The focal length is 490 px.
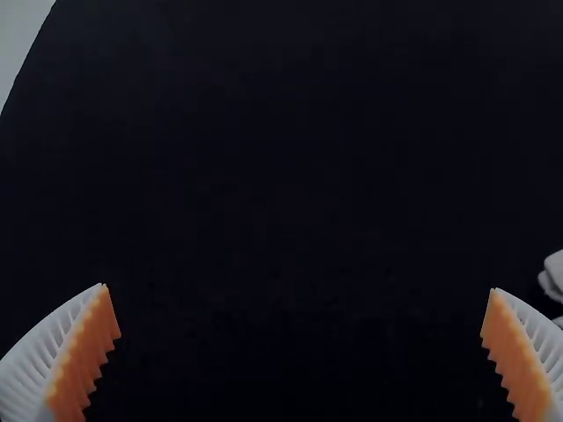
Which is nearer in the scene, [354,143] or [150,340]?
[150,340]

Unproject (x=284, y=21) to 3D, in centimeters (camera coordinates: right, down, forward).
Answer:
(-1.9, -19.6, 44.5)

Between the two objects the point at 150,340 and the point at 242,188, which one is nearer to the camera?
the point at 150,340

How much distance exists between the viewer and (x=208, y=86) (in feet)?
1.192

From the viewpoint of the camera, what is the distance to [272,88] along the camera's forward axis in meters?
0.363

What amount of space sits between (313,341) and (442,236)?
0.328 feet

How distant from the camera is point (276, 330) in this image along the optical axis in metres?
0.230

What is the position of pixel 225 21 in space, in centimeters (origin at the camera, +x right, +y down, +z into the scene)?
(-7.8, -19.8, 44.4)

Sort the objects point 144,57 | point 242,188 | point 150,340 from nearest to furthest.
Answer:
point 150,340
point 242,188
point 144,57

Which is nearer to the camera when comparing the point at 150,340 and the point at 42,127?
the point at 150,340

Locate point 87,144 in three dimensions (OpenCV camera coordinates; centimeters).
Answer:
(-15.6, -5.4, 31.6)

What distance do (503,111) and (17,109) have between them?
42.1 cm

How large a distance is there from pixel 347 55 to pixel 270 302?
25.1 centimetres

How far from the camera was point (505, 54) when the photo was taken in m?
0.432

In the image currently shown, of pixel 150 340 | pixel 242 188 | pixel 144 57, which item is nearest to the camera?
pixel 150 340

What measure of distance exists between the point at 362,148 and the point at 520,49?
268 millimetres

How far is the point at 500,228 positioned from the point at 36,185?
12.16 inches

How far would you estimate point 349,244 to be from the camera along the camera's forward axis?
266 mm

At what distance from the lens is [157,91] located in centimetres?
36.0

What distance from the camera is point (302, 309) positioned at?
9.37 inches

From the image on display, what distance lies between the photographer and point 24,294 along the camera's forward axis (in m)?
0.232

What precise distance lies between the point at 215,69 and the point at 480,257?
25.7cm

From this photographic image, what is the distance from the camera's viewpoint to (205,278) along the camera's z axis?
0.814 ft
